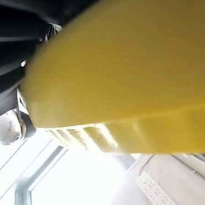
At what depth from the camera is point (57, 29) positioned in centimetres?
6.9

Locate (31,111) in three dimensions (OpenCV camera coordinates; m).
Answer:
(-0.036, 0.005, 0.087)

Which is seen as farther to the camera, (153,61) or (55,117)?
(55,117)

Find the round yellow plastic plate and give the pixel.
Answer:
(158, 66)

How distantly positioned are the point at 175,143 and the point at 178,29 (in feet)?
0.113

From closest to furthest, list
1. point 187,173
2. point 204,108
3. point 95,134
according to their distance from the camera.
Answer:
1. point 204,108
2. point 95,134
3. point 187,173

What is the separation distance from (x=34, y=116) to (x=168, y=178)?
0.814 meters

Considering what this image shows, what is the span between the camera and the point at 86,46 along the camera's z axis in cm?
6.1

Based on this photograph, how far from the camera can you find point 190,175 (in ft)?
2.385

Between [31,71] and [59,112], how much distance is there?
2.2 cm

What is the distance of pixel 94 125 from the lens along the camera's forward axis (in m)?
0.066

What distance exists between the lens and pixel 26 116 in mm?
126

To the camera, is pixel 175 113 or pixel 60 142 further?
pixel 60 142

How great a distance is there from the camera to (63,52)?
6.2cm

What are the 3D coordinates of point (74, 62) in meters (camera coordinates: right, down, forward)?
(-0.010, -0.014, 0.060)

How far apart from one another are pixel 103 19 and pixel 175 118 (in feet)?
0.127

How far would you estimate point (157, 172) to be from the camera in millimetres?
795

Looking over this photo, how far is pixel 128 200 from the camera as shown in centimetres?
81.5
